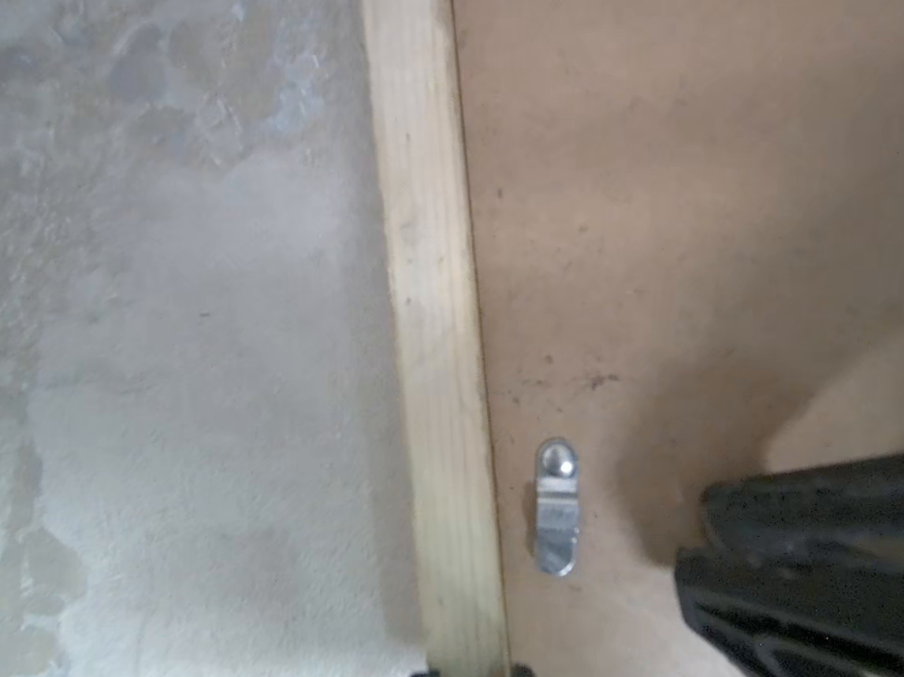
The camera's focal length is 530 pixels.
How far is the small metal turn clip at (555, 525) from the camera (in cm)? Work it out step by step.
Actual size ≈ 2.6 cm
Opposite edges: (554, 575), (558, 438)
Size in pixels = sqrt((558 - 554)^2 + (575 - 438)^2) = 137 px
Distance from the camera = focal length * actual size / size in pixels = 530 * 2.6 / 137 = 10.1 cm
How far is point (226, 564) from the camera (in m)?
0.11
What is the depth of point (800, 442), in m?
0.10
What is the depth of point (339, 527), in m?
0.11
